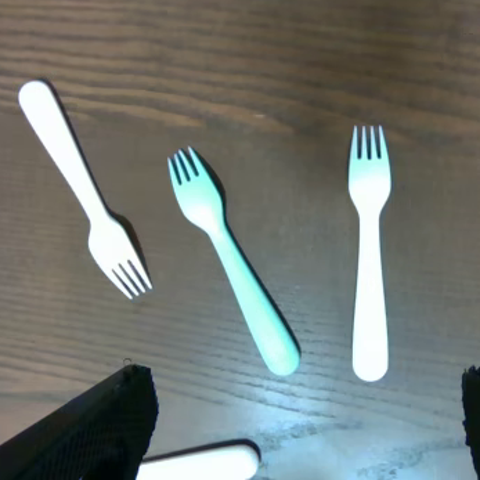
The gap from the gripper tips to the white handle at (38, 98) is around 29.5 cm.
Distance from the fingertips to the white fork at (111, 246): 23.2 cm.
